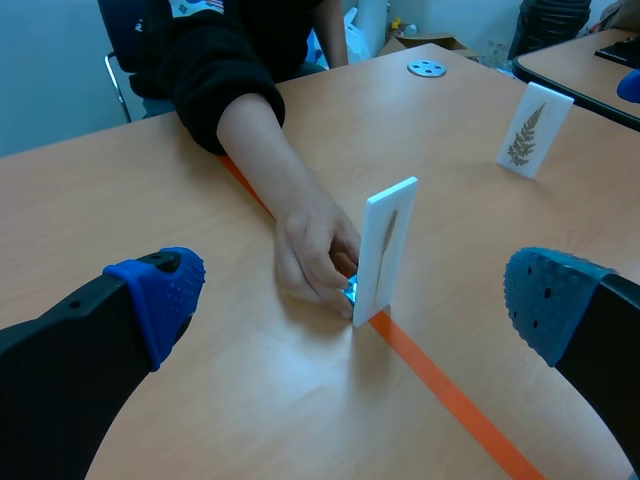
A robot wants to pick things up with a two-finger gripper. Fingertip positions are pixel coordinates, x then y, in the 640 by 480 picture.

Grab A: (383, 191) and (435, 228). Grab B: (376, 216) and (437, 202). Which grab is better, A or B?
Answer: A

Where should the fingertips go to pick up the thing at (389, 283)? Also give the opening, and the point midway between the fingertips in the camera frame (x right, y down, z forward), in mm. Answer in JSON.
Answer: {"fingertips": [[350, 244], [422, 202]], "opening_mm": 77, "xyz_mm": [48, -19, 290]}

